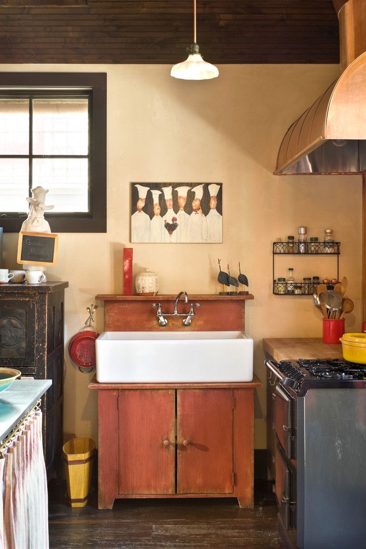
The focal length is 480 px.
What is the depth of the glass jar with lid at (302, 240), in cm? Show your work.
Opposite edges: (302, 226), (302, 254)
True size across the view ≈ 20.0 cm
Apparent size = 254 − 226 = 28 px
Depth = focal length × true size ÷ apparent size = 480 × 20.0 ÷ 28 = 342.9 cm
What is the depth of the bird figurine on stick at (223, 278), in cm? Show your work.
Opposite edges: (220, 259), (220, 294)
True size across the view ≈ 24.6 cm
Apparent size = 294 − 259 = 35 px
Depth = focal length × true size ÷ apparent size = 480 × 24.6 ÷ 35 = 337.4 cm
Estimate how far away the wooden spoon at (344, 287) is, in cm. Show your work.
Opposite edges: (345, 276), (343, 296)
True size across the view ≈ 13.8 cm
Apparent size = √((345 − 343)² + (296 − 276)²) = 20 px
Depth = focal length × true size ÷ apparent size = 480 × 13.8 ÷ 20 = 331.2 cm
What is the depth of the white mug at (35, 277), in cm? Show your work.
Opposite edges: (25, 277), (45, 277)
True size across the view ≈ 13.6 cm
Apparent size = 45 − 25 = 20 px
Depth = focal length × true size ÷ apparent size = 480 × 13.6 ÷ 20 = 326.4 cm
